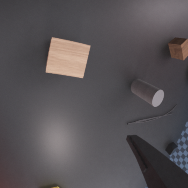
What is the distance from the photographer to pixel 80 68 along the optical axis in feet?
0.480

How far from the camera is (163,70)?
268 millimetres

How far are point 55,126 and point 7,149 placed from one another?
0.131 meters

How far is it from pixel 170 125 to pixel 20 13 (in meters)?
0.519

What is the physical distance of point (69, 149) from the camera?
25.8cm

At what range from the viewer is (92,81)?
0.697 feet

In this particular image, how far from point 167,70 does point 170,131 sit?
274 mm

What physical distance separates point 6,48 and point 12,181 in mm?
372

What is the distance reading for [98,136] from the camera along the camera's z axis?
0.270 m

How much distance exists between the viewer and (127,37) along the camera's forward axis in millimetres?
205

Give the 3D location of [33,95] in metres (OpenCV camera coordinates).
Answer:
(-0.099, 0.002, 0.184)

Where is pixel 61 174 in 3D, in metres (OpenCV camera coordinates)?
(-0.083, 0.231, 0.290)

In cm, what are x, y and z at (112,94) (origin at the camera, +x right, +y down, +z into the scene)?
(3.6, 0.1, 23.8)

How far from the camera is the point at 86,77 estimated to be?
0.674ft

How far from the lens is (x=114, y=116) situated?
26.3cm

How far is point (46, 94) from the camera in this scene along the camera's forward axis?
19.1 cm
